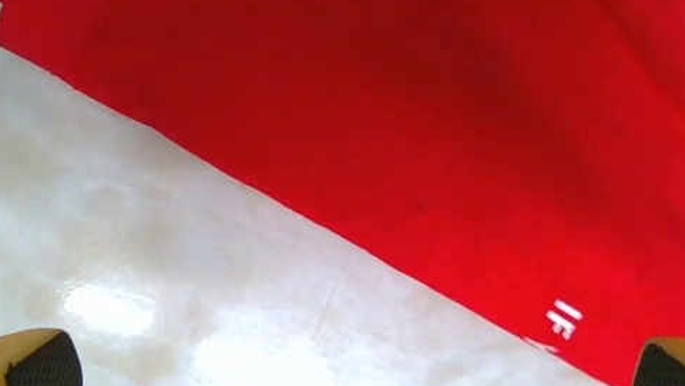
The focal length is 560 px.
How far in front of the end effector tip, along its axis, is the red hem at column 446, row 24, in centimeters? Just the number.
8.0

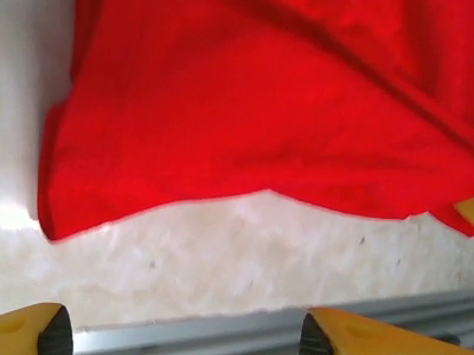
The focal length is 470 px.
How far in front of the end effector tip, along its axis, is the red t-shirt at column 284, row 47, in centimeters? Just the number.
11.6

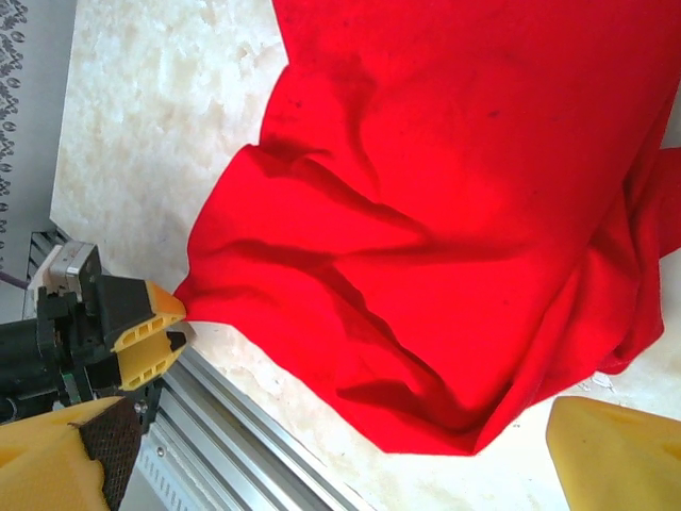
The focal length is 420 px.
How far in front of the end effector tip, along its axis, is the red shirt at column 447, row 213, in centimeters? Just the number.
12.1

